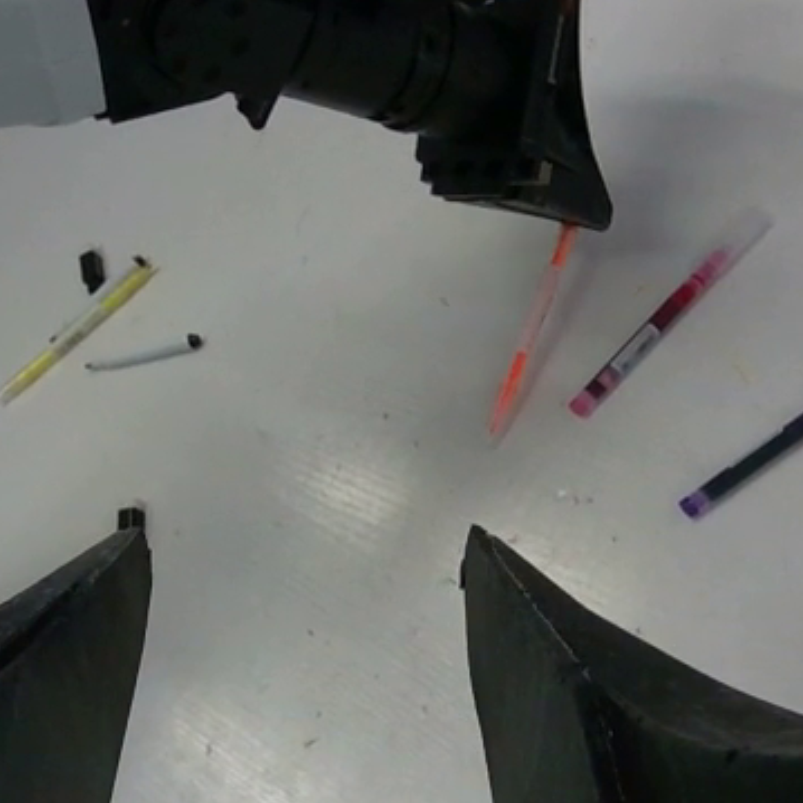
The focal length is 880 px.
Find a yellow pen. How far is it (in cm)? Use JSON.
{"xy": [144, 269], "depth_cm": 61.2}
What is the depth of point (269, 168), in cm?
60.7
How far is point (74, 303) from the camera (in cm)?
63.1
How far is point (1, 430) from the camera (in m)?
0.614
